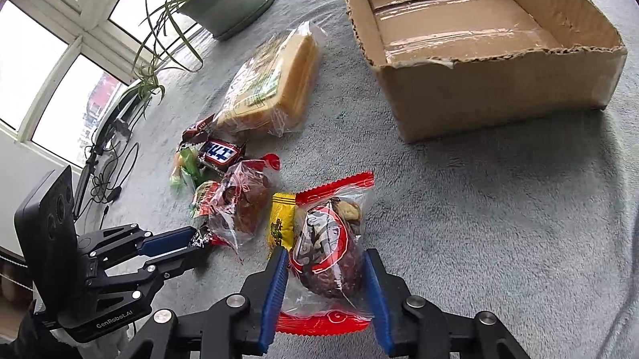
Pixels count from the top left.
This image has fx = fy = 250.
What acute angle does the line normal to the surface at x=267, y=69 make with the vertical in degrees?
10

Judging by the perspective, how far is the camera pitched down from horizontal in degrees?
53

